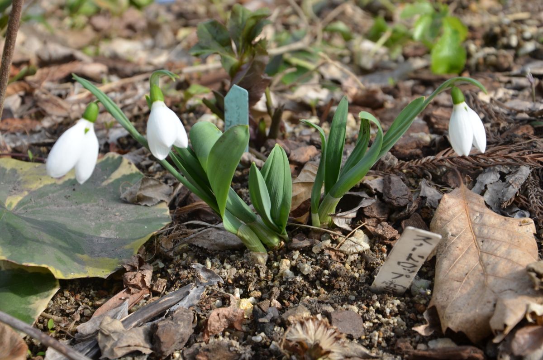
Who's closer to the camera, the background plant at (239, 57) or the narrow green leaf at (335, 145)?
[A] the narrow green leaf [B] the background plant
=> [A]
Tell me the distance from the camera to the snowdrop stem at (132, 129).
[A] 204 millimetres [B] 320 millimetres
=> [B]
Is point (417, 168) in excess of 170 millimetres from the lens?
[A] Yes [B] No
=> [A]
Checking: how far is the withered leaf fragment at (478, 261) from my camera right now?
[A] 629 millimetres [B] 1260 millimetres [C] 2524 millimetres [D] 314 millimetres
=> [D]
